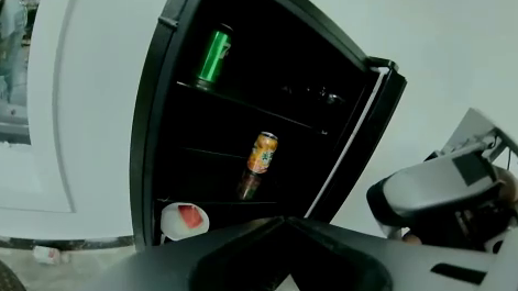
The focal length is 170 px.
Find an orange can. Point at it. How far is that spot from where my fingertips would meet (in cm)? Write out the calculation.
Where the fingertips would meet: pixel (291, 215), depth ≈ 11.0 cm
Orange can: pixel (266, 145), depth ≈ 44.0 cm
Forward = object depth - fingertip depth = 44.0 - 11.0 = 33.0 cm
Right of the fingertips ≈ -4.5 cm
Down from the fingertips ≈ -3.6 cm
Total distance = √(forward² + right² + down²) = √(33.0² + (-4.5)² + (-3.6)²) = 33.5 cm
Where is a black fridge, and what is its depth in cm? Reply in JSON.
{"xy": [295, 80], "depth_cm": 39.2}
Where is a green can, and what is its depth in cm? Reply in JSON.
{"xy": [219, 42], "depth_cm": 26.7}
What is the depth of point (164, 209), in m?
0.40
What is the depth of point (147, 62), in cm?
13.6
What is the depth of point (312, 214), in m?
0.38
